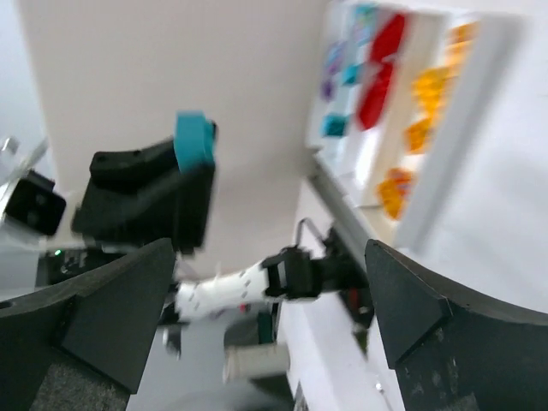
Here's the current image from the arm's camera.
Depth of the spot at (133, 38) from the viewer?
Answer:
59.9cm from the camera.
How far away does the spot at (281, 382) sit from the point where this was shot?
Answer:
Maybe 180.2cm.
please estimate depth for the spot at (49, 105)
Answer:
62.4cm, roughly.
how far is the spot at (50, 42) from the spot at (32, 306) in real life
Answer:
About 68.1cm apart.
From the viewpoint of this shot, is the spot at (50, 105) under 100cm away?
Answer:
yes
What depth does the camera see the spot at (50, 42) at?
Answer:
I'd estimate 57.6cm.
